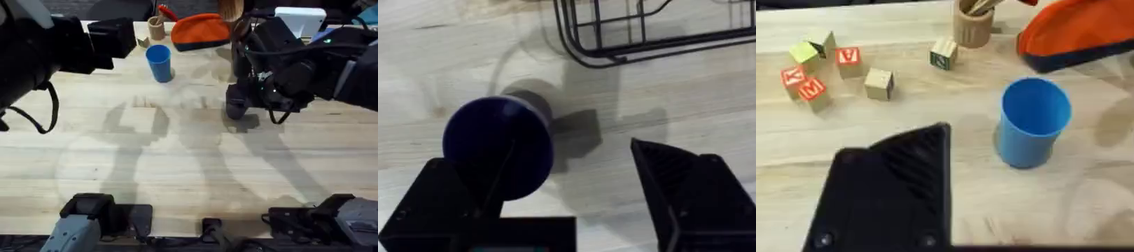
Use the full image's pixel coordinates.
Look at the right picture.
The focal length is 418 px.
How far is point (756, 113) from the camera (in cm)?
55.5
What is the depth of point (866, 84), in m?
0.550
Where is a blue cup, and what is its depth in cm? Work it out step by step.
Pixel: (1033, 121)
Edge pixels: (1027, 168), (1040, 77)
Span in the image = √((1040 − 1027)² + (168 − 77)²) = 92 px
Physical span ≈ 11.4 cm
Depth = focal length × physical span ÷ span in the image = 418 × 11.4 ÷ 92 = 51.8 cm
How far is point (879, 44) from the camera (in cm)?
62.8
